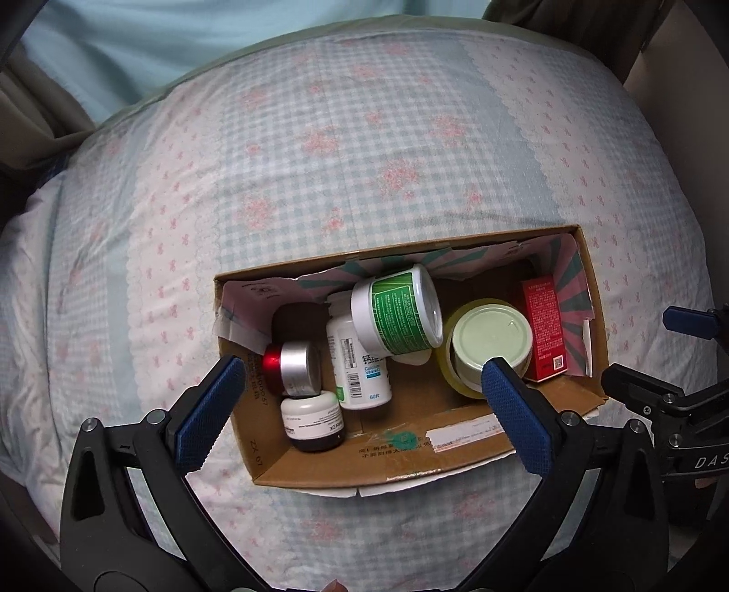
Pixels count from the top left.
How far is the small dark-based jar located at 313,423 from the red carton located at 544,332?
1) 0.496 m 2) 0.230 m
2
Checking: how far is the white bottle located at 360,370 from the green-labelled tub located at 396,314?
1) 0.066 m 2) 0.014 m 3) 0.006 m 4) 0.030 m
1
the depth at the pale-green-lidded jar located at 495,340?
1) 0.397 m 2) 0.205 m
2
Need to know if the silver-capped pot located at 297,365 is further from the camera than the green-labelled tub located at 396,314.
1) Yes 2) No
1
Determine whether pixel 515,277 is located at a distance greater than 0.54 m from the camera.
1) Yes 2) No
2
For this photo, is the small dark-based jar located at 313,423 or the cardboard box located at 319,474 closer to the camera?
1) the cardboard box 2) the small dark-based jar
1
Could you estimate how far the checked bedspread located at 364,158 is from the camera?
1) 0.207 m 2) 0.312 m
2
